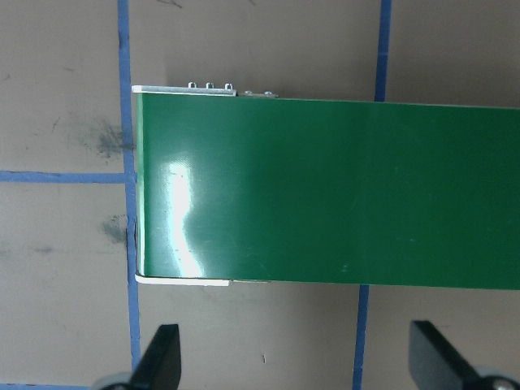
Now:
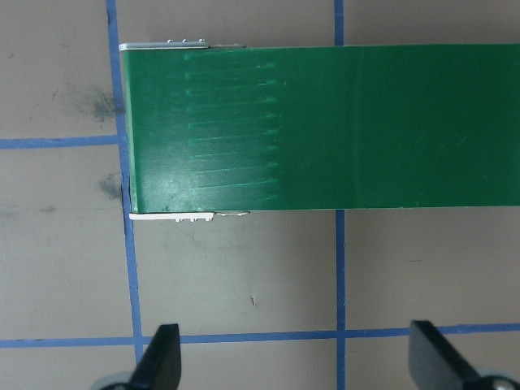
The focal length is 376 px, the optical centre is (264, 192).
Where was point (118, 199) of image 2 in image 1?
[122, 243]
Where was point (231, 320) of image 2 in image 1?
[239, 377]
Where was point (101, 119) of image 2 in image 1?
[107, 155]
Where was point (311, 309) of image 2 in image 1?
[326, 371]
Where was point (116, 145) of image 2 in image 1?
[122, 185]
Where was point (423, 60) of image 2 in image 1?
[482, 124]
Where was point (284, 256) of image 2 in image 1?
[301, 314]
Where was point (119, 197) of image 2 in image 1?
[124, 242]
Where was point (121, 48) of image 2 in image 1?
[135, 89]
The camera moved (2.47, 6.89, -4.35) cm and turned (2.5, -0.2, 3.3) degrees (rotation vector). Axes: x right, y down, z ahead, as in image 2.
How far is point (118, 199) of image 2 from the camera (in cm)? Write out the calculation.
Same point in image 1: (122, 243)
Lens distortion: small
With the camera's turn undone = (122, 243) rotated by (-2.5, 0.2, -3.3) degrees = (126, 268)
Disparity in y = 268 - 199 = 69 px
Pixels from centre = 268 - 192 = 76 px
Depth = (focal length × move down - pixels from centre × move ahead) / disparity = (376 × 6.89 - 76 × (-4.35)) / 69 = (2590.64 - (-330.6)) / 69 = 2921.24 / 69 = 42.3 cm
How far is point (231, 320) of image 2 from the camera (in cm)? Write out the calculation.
Same point in image 1: (239, 377)
Lens distortion: small
With the camera's turn undone = (239, 377) rotated by (-2.5, 0.2, -3.3) degrees = (251, 399)
Disparity in y = 399 - 320 = 79 px
Pixels from centre = 399 - 192 = 207 px
Depth = (focal length × move down - pixels from centre × move ahead) / disparity = (376 × 6.89 - 207 × (-4.35)) / 79 = (2590.64 - (-900.45)) / 79 = 3491.09 / 79 = 44.2 cm
